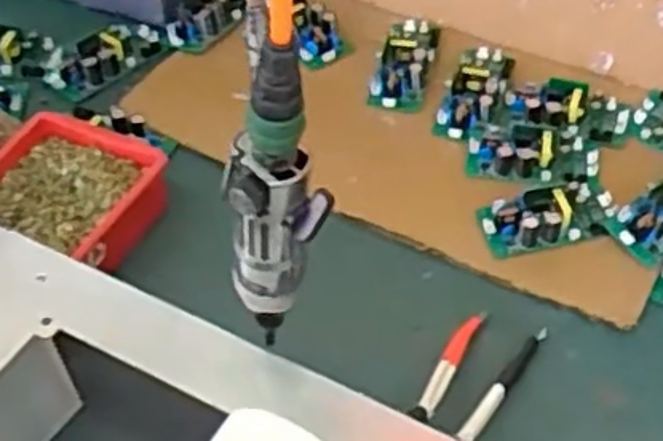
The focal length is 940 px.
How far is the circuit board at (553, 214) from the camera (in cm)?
79.5
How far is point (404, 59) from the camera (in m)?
0.908
